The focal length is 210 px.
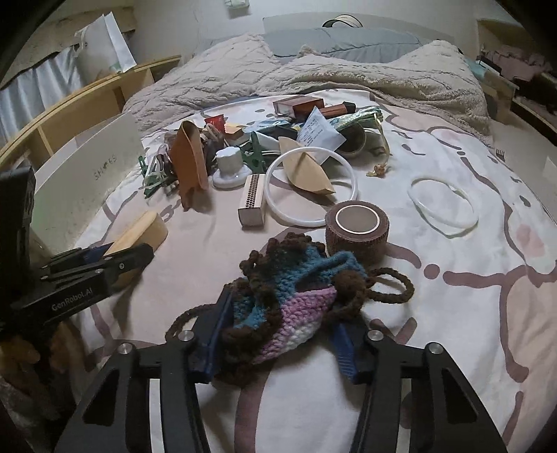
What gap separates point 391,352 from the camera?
65mm

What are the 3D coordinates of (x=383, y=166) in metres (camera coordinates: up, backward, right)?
(0.077, -0.197, 0.108)

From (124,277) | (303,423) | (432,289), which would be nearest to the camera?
(303,423)

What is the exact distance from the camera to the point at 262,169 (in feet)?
0.753

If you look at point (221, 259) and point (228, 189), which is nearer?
point (221, 259)

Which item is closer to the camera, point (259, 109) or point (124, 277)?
point (124, 277)

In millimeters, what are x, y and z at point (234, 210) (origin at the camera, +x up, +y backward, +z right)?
(27, -199, -43)

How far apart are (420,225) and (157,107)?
0.727m

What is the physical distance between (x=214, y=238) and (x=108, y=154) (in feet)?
1.036

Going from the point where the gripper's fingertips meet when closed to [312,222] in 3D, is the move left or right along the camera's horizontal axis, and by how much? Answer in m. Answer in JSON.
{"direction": "right", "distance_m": 0.024}

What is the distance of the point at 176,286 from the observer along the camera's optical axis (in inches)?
5.82

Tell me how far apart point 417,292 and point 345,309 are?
0.198 ft

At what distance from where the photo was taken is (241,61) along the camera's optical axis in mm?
583

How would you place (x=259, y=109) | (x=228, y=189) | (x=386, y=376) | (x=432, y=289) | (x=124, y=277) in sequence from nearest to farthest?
(x=386, y=376) → (x=432, y=289) → (x=124, y=277) → (x=228, y=189) → (x=259, y=109)

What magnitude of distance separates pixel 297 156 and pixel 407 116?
0.307 metres

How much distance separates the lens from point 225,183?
22.5cm

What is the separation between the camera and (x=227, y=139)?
0.872ft

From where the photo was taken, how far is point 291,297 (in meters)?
0.102

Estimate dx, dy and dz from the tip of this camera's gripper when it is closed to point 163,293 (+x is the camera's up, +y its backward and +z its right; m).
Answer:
(-0.005, -0.015, -0.091)

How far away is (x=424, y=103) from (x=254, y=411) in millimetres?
562

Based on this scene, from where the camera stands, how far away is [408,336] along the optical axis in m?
0.095

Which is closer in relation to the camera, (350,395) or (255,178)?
(350,395)

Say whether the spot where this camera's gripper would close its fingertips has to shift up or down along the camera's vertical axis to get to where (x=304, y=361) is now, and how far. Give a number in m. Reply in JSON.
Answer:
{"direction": "down", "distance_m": 0.028}

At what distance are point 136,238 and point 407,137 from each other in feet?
1.206

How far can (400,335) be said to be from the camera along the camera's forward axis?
97 mm

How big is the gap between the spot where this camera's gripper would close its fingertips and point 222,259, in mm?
59

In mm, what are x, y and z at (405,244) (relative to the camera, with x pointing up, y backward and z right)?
(-3, -139, 92)
